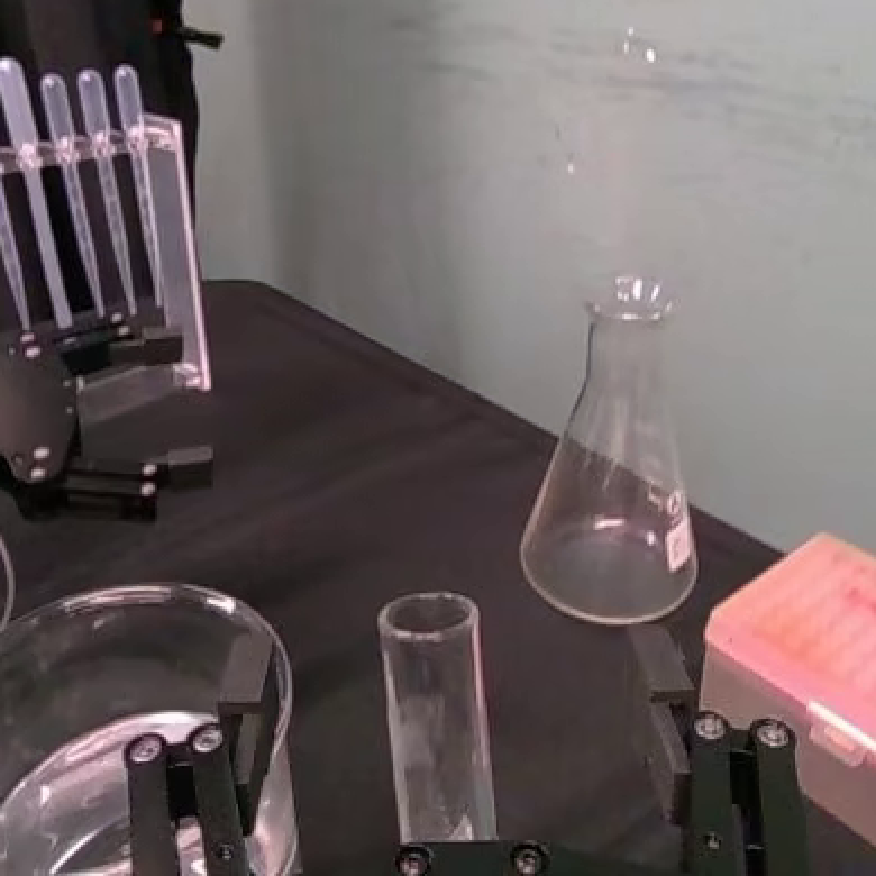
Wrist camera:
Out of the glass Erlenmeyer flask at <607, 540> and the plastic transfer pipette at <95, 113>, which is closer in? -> the glass Erlenmeyer flask
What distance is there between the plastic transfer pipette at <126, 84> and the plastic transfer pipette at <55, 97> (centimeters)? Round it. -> 5 cm
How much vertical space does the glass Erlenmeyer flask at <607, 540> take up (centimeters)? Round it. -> 15 cm
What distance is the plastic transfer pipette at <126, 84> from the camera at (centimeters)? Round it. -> 55 cm
